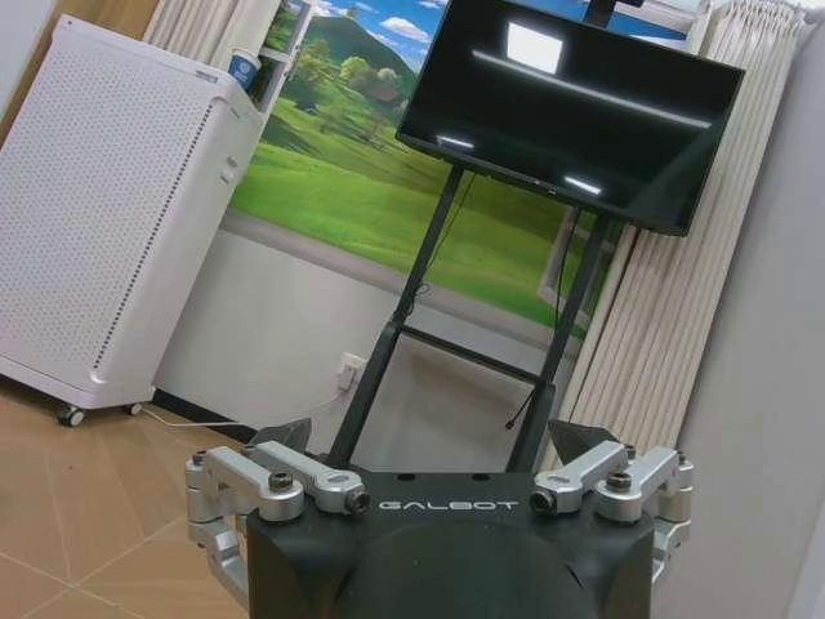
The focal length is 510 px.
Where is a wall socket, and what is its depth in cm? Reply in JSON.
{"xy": [351, 366], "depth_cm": 176.8}
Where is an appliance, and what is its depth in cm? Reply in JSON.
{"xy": [591, 116], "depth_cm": 159.0}
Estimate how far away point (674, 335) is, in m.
1.63
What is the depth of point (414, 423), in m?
1.78
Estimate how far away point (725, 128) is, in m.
1.56
